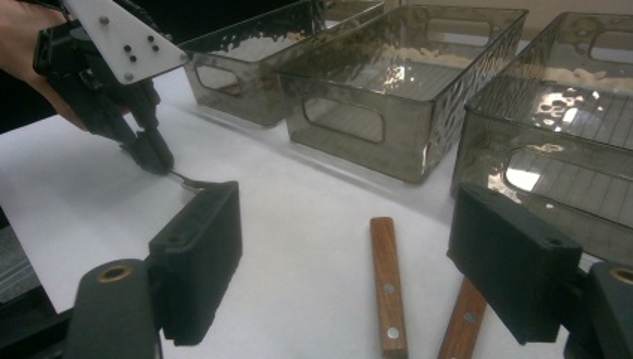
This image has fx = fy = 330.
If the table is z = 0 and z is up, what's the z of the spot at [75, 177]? approx. 0.0cm
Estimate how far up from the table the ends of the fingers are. approx. 10.7cm
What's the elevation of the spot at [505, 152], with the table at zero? approx. 5.7cm
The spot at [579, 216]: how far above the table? approx. 3.0cm
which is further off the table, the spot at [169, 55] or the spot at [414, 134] the spot at [169, 55]
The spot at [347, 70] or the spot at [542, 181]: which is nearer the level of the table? the spot at [542, 181]
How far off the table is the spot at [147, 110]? approx. 6.1cm
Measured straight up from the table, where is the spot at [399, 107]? approx. 7.0cm
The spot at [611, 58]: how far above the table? approx. 3.2cm
